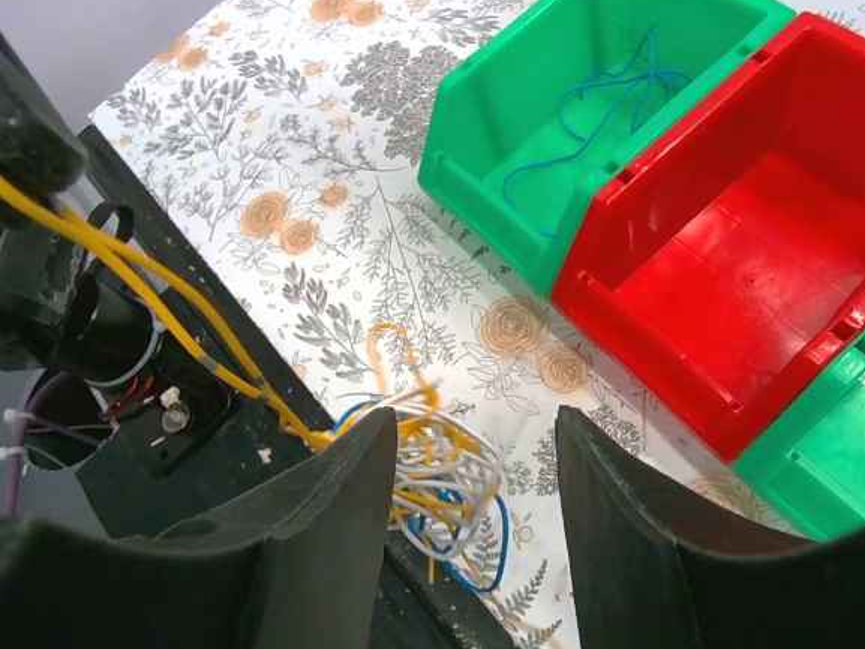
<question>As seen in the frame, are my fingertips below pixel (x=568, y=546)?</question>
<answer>Nope.</answer>
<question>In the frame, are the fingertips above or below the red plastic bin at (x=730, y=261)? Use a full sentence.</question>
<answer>The fingertips appear below the red plastic bin at (x=730, y=261) in the frame.</answer>
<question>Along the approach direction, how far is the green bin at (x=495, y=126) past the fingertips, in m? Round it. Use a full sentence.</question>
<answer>The approach-axis offset between the TCP and the green bin at (x=495, y=126) is 0.26m.</answer>
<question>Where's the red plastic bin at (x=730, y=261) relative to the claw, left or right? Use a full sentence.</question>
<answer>To line up with the red plastic bin at (x=730, y=261), the gripper must shift right.</answer>
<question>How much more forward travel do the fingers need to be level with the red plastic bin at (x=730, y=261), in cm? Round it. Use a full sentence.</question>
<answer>The red plastic bin at (x=730, y=261) lies ahead of the gripper tips, along the gripper axis, by 16cm.</answer>
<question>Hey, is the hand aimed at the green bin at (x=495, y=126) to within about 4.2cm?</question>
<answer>nope</answer>
